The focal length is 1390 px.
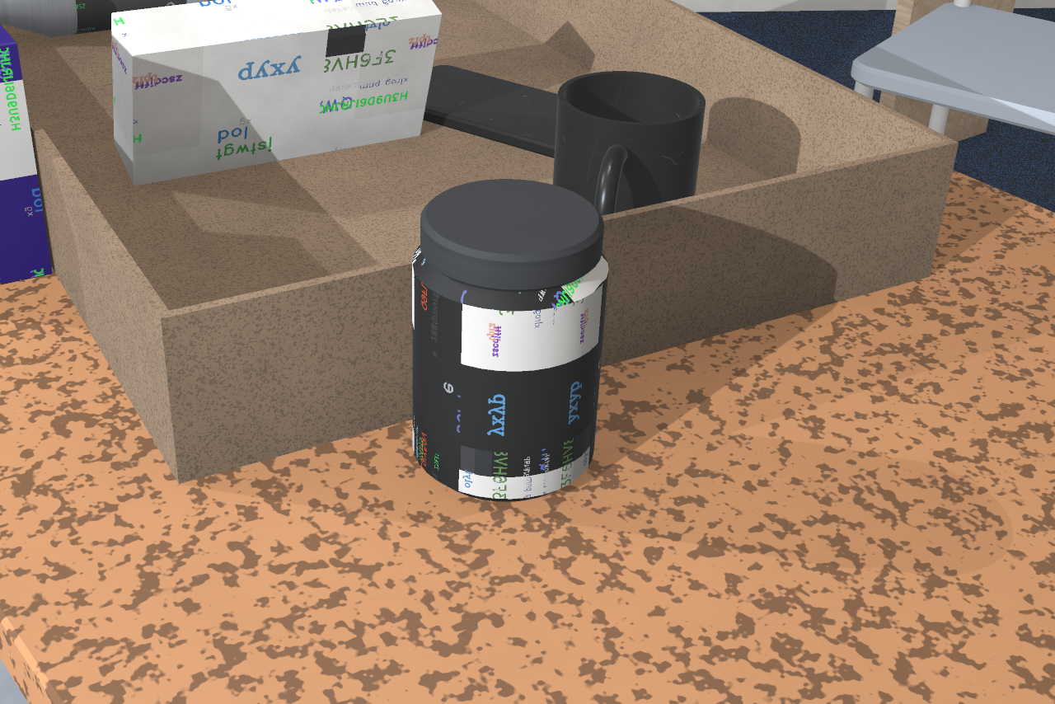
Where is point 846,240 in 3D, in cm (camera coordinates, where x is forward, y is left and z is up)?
(67.8, -15.5, 5.4)

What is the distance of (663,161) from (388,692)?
0.319 meters

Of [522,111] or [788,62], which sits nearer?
[788,62]

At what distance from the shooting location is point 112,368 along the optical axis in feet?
2.013

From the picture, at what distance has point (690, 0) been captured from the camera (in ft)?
12.097

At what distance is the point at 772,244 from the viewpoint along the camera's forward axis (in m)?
0.653

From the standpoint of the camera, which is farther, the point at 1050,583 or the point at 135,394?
the point at 135,394

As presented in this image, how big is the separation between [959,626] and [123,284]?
0.343 metres

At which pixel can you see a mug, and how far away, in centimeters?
(628,147), 66.7 centimeters

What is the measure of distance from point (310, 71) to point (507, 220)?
0.303m

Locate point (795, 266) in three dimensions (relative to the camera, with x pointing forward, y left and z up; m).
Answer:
(0.669, -0.129, 0.041)

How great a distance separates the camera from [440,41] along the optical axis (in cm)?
100.0

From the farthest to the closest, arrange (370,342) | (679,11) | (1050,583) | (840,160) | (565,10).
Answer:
(565,10) > (679,11) > (840,160) > (370,342) > (1050,583)

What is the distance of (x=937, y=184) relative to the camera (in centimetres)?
69.3

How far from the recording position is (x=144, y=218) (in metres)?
0.738

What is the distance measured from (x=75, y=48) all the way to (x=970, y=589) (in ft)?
2.343

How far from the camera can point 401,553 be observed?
0.516m

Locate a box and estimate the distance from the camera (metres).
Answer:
(265, 81), 0.761 metres

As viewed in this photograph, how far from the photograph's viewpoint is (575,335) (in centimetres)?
51.0
